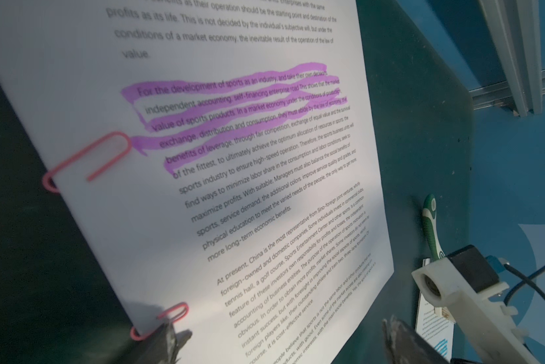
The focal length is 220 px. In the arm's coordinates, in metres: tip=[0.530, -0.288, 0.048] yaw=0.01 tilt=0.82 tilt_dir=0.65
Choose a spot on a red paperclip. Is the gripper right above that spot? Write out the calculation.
Red paperclip: pixel (94, 144)
Spot straight below the gripper: (241, 298)
Offset right in the picture ≈ -0.060 m
Offset up in the picture ≈ 0.070 m
Picture right, in the arm's axes = (cos(yaw), sin(yaw)) = (cos(0.01), sin(0.01)) = (1.000, 0.010)
Picture up, in the arm's axes = (-sin(yaw), cos(yaw)) = (-0.010, 1.000)
Move = offset right * picture right + offset up * picture up = -0.060 * (1.000, 0.010) + 0.070 * (-0.010, 1.000) = (-0.061, 0.069) m
Target = tip + move = (0.530, -0.288) + (-0.061, 0.069) = (0.469, -0.219) m
Length of the move = sqrt((-0.061)^2 + 0.069^2) = 0.092 m
Lined up (within 0.02 m)? 0.092 >= 0.02, so no
